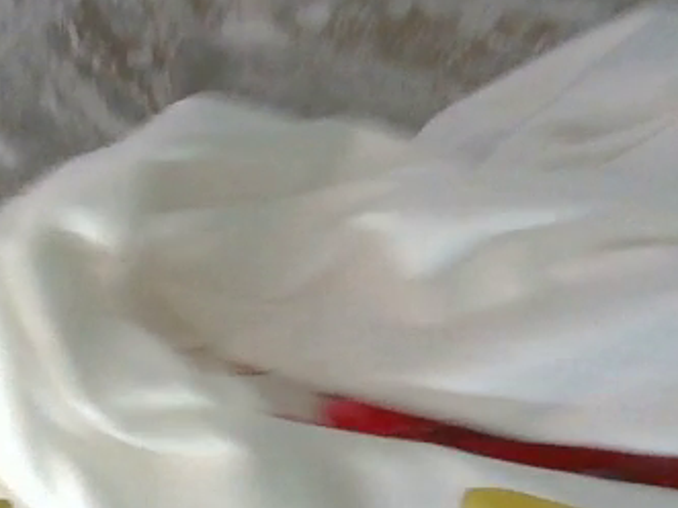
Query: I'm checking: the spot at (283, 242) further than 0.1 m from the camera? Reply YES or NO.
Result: YES.
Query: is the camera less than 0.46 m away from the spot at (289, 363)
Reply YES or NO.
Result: YES.
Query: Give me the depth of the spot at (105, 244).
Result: 0.189 m.
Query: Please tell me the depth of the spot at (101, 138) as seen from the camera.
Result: 0.385 m.
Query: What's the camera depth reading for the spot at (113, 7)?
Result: 0.402 m.
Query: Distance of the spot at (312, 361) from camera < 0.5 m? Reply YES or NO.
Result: YES.
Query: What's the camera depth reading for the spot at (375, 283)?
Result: 0.236 m.
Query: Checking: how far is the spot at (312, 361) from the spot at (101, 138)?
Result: 0.209 m.
